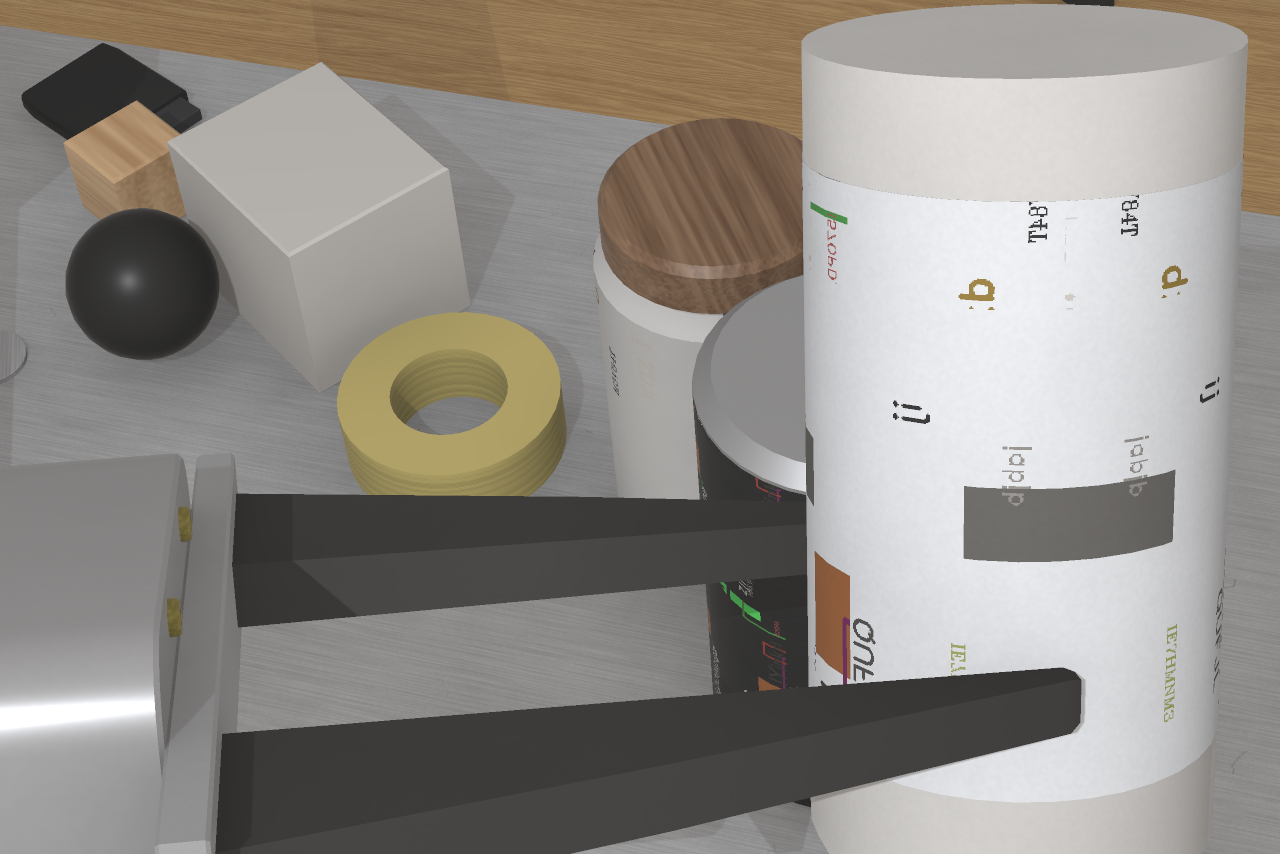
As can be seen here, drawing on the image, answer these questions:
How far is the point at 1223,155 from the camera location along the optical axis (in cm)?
30.4

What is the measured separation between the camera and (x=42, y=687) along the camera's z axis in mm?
284

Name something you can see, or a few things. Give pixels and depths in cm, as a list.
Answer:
- ball [142,284]: 66.5 cm

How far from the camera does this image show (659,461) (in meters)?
0.594

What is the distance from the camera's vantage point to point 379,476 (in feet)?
2.105

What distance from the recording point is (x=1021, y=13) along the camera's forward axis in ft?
1.101

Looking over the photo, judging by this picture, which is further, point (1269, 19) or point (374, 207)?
point (1269, 19)

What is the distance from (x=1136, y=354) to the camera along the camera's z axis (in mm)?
302

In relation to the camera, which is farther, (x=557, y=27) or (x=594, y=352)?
(x=557, y=27)

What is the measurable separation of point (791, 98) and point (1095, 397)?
1615 millimetres

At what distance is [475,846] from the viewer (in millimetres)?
283

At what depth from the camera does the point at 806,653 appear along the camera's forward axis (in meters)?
0.529

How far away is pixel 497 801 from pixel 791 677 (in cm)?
26.0

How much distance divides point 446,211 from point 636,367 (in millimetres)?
121

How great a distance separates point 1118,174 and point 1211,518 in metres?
0.053

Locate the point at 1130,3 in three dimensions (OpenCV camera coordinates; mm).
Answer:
(394, -340, 1950)

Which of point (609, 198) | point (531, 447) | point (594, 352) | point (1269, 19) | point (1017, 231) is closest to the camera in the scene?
point (1017, 231)

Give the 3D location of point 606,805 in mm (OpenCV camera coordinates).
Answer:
(-4, 45, 288)
